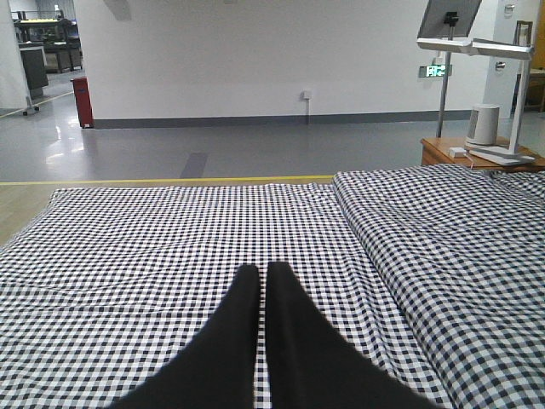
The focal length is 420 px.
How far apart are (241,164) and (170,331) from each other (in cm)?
258.7

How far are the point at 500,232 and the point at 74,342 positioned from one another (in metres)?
0.96

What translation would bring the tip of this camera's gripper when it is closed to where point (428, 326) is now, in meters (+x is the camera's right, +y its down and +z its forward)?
(0.284, 0.210, 0.608)

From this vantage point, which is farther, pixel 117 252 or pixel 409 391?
pixel 117 252

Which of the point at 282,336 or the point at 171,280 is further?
the point at 171,280

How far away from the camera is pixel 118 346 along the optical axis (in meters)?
0.76

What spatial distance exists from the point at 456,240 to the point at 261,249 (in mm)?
466

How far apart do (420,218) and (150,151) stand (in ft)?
10.01

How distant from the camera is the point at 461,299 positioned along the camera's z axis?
0.75m

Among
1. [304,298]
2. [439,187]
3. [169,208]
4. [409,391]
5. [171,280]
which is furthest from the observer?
[169,208]

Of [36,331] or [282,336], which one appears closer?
[282,336]

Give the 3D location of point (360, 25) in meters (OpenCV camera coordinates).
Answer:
(0.992, -1.627, 4.292)

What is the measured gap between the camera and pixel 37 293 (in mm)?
917

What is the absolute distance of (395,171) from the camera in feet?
4.86

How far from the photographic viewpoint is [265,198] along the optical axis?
143.3 cm

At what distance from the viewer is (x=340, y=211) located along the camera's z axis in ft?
4.36

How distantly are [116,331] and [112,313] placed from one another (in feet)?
0.19

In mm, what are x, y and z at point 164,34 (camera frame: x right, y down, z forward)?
(-986, -1535, 4275)

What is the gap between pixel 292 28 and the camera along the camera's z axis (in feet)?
14.07

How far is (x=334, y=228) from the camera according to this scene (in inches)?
47.55

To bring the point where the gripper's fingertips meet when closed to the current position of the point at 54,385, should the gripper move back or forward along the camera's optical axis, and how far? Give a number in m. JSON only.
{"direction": "forward", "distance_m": 0.560}

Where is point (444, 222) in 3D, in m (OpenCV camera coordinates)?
(0.472, 0.093, 1.099)

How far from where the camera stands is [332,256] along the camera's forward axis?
1051 mm

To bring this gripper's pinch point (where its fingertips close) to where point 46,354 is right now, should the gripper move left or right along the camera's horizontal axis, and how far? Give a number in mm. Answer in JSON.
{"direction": "left", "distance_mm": 378}

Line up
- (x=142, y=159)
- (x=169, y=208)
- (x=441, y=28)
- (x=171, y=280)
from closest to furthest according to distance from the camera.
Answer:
1. (x=171, y=280)
2. (x=169, y=208)
3. (x=441, y=28)
4. (x=142, y=159)

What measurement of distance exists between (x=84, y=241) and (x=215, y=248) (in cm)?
36.0

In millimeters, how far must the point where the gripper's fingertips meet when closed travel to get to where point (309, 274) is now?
878
